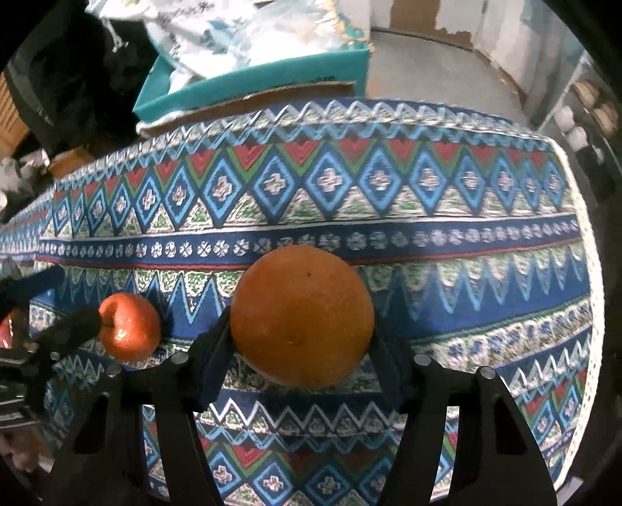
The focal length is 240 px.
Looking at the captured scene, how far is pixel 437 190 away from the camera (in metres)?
0.14

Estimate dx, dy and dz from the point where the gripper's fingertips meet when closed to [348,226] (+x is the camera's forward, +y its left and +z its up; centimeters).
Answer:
(1.9, -2.9, 5.2)

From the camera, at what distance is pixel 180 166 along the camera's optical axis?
6.28 inches

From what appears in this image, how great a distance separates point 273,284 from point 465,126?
0.19m

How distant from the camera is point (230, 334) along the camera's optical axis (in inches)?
3.87

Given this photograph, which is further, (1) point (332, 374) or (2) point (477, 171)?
(2) point (477, 171)

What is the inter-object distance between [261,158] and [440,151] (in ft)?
0.43

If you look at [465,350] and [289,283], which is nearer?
[289,283]

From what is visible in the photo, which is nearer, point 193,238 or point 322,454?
point 322,454

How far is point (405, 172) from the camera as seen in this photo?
0.482ft

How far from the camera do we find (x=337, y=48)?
0.761 feet

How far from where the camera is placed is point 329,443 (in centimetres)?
11.2

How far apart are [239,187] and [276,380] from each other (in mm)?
122

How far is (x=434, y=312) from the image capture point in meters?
0.13

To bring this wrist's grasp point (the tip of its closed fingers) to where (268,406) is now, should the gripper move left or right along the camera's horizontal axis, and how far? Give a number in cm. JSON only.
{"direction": "left", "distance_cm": 2.1}

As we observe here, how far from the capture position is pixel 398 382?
0.215ft

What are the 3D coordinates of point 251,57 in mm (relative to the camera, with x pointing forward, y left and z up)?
(257, 71, 280)

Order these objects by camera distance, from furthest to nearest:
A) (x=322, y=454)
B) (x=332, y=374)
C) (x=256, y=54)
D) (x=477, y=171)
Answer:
(x=256, y=54)
(x=477, y=171)
(x=322, y=454)
(x=332, y=374)

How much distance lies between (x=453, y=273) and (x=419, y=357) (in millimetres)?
85

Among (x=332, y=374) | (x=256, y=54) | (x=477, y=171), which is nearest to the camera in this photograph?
(x=332, y=374)

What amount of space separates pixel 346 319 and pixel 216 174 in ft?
0.43

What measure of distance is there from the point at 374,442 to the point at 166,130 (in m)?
0.44

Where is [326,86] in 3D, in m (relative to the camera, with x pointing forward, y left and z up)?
(0.276, -0.036, 0.229)

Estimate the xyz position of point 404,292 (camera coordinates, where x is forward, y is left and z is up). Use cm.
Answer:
(13.5, -6.3, -2.4)

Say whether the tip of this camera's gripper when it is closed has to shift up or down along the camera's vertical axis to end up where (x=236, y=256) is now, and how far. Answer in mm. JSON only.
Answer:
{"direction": "up", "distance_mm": 34}

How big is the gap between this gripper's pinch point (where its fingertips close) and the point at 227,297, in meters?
0.05

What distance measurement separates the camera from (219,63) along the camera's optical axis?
272mm
